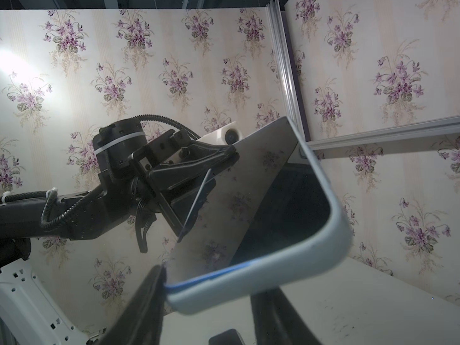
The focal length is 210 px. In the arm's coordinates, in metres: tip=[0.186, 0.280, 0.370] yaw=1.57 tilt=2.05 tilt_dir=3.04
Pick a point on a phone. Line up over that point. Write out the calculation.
Phone: pixel (270, 233)
Where the gripper would land: (203, 275)
Error right in the image ~ 0.027 m
Error up in the image ~ -0.023 m (measured in the arm's xy plane; from this camera angle, the point appears above the landing spot)
Image right, in the arm's axes = (cos(yaw), sin(yaw)) = (cos(1.57), sin(1.57)) = (0.001, 1.000)
Image up, in the arm's axes = (-sin(yaw), cos(yaw)) = (-1.000, 0.001)
Move = error right * image right + error up * image up = 0.027 * (0.001, 1.000) + (-0.023) * (-1.000, 0.001) = (0.023, 0.027) m
Goal = tip + move = (0.186, 0.280) + (0.023, 0.027) = (0.209, 0.307) m
Length of the move = sqrt(0.023**2 + 0.027**2) = 0.035 m
Lined up already (within 0.02 m)? 0.035 >= 0.02, so no
